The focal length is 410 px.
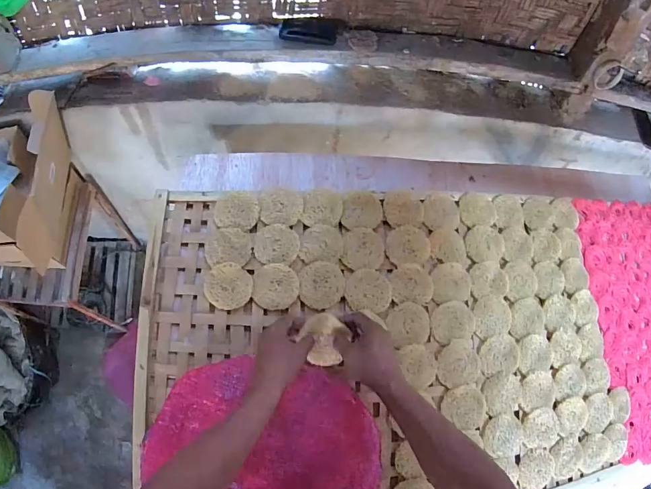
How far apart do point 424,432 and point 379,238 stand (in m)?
0.363

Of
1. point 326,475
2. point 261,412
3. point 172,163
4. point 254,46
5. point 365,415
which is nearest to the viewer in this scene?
point 261,412

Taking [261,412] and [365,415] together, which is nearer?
[261,412]

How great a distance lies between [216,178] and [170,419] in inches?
17.47

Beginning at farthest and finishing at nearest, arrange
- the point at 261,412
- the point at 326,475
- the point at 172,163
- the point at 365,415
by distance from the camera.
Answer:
the point at 172,163
the point at 365,415
the point at 326,475
the point at 261,412

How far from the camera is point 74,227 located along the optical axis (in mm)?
905

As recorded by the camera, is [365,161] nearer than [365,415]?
No

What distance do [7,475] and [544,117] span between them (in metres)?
1.919

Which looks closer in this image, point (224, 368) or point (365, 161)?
point (224, 368)

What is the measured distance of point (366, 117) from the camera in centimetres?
83.6

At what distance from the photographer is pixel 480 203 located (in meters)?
0.762

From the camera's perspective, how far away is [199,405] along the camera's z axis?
1.828 feet

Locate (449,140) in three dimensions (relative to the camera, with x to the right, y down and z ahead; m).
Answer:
(0.288, -0.235, 0.896)

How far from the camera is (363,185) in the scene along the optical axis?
77.2 cm

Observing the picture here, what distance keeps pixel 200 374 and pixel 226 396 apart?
53 mm

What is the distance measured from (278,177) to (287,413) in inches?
16.80

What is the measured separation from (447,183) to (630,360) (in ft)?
1.791

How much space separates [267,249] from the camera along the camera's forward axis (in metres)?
0.692

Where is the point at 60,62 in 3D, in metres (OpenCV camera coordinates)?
(-0.529, -0.366, 0.642)

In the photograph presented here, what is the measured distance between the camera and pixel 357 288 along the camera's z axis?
26.78 inches

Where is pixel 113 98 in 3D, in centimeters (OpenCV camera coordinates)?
(-45.2, -31.3, 75.7)

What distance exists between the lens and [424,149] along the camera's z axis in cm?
92.0

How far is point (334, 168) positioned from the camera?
79.1 centimetres
